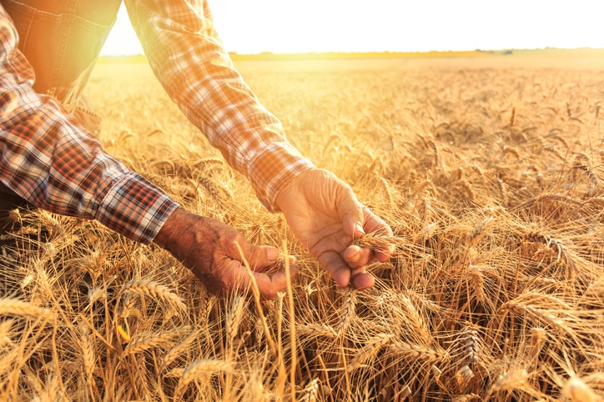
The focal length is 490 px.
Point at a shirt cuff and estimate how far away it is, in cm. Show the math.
Pixel: (135, 208)
Edges: (100, 204), (173, 211)
Size in pixels = √((173 - 100)² + (211 - 204)²) = 73 px
Real size ≈ 8.5 cm
Distance from the camera = focal length · real size / size in pixels = 490 · 8.5 / 73 = 57.1 cm
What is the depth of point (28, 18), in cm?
74.8
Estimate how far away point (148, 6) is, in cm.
80.2
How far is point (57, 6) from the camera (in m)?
0.76
